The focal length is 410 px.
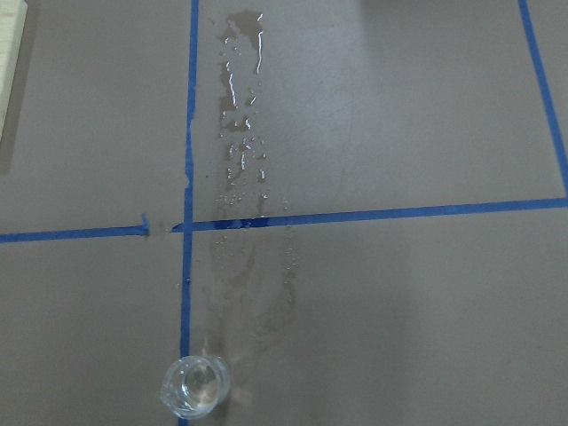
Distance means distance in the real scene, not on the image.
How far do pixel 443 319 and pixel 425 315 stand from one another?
17 millimetres

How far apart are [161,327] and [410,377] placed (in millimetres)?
249

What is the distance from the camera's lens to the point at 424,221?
0.42 meters

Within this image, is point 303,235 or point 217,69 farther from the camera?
point 217,69

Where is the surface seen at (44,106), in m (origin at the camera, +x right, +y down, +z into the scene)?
(-0.296, -0.130, 0.504)

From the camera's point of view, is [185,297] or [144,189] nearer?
[185,297]

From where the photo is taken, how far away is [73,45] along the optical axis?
0.53 m

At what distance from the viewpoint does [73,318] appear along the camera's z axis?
429 millimetres

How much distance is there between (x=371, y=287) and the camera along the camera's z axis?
0.41 meters

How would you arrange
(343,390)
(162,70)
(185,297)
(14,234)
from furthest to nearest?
1. (162,70)
2. (14,234)
3. (185,297)
4. (343,390)

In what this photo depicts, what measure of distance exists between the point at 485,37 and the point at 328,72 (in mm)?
186

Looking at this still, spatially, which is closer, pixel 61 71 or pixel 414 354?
pixel 414 354

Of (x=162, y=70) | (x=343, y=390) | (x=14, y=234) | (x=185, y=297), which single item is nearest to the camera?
(x=343, y=390)

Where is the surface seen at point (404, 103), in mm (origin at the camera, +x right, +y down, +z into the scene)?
(135, -123, 464)

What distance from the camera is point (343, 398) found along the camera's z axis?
0.39 meters

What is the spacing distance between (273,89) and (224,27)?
111mm

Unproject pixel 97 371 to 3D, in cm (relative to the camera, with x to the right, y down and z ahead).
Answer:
(-18.9, 16.1, 41.2)

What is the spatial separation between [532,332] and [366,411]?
0.17m

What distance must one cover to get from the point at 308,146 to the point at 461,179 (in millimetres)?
168

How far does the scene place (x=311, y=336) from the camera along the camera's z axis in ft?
1.32

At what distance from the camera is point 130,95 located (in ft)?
1.64

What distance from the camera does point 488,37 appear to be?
47.8 cm

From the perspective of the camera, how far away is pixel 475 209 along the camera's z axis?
1.391 ft
